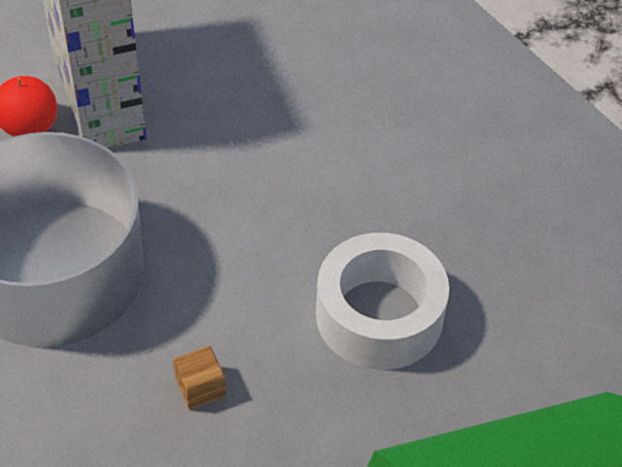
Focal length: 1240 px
Point x=69, y=161 has a depth from the camera of 113.4 cm.
Along the camera's viewing axis, the block at x=199, y=377 is 102.9 cm out.
Point x=24, y=440 lies at a distance from point x=141, y=39 of about 48.7 cm.
The straight-line distance between point x=484, y=163 and the block at x=199, y=377 is 38.2 cm.
The distance from the camera to point x=405, y=271 is 111.2 cm.
